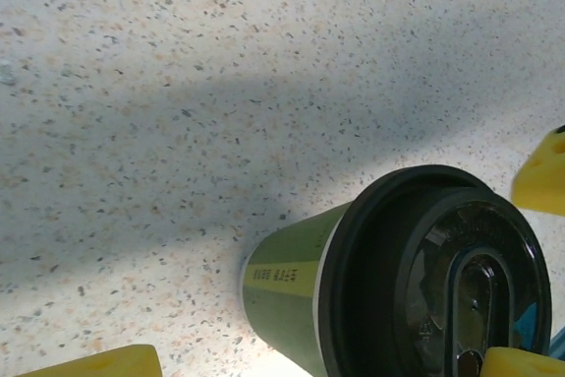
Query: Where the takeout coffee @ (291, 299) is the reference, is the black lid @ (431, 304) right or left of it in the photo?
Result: right
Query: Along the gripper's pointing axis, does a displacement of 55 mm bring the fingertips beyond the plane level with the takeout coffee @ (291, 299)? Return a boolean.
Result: true
